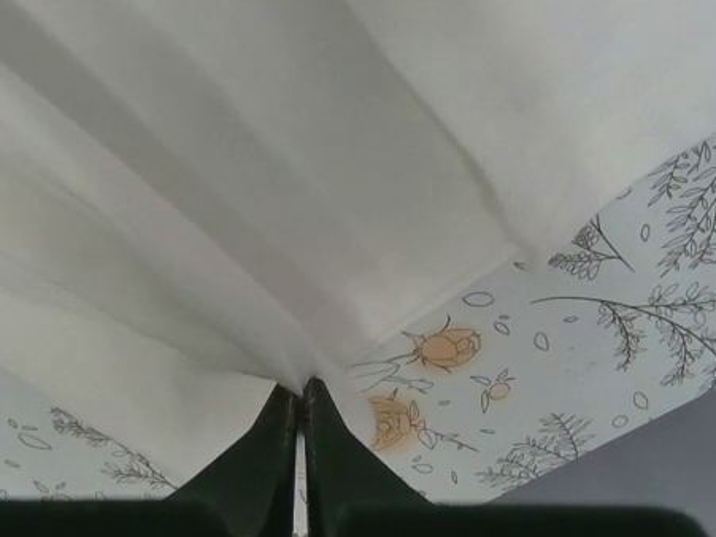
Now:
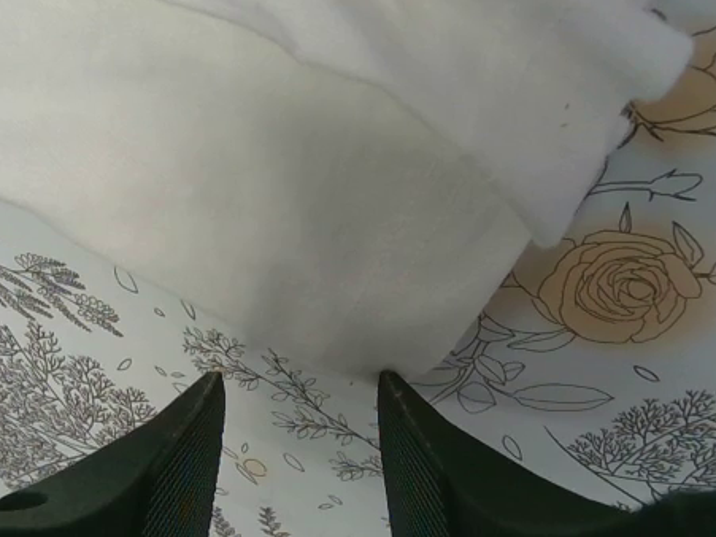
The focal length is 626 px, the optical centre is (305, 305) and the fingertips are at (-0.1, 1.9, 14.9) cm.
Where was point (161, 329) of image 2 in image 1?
[34, 395]
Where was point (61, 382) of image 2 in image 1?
out of view
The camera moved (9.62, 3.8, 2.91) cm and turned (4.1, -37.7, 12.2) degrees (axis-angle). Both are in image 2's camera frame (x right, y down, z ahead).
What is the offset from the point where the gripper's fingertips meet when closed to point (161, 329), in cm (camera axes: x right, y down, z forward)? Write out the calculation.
Same point in image 1: (34, 395)
Lens distortion: small
Corrected for the turn = (34, 395) rotated by (-4.1, 37.7, -12.2) degrees = (490, 447)
Parallax in x = 490 - 161 = 329 px
Pixels from centre = 490 - 305 = 185 px
Depth = (focal length * move right - pixels from centre * move ahead) / parallax = (626 * 9.62 - 185 * 2.91) / 329 = (6022.12 - 538.35) / 329 = 5483.77 / 329 = 16.7 cm
Right of the camera = (x - centre x) * depth / focal length = (161 - 305) * 16.7 / 626 = -3.8 cm
Down from the camera = (y - centre y) * depth / focal length = (329 - 305) * 16.7 / 626 = 0.6 cm
Offset = (right, down, depth) - fingertips = (-3.8, 0.6, 16.7) - (-0.1, 1.9, 14.9) = (-3.7, -1.3, 1.8) cm
Is that point where the fingertips would close? no
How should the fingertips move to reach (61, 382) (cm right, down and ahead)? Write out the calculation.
Same point in image 1: out of view, so can't triangulate
Depth by eye: about 19.4 cm
Right of the camera = (x - centre x) * depth / focal length = (61 - 305) * 19.4 / 626 = -7.6 cm
Down from the camera = (y - centre y) * depth / focal length = (382 - 305) * 19.4 / 626 = 2.4 cm
Offset = (right, down, depth) - fingertips = (-7.6, 2.4, 19.4) - (-0.1, 1.9, 14.9) = (-7.5, 0.5, 4.5) cm
Is that point where the fingertips would close? no
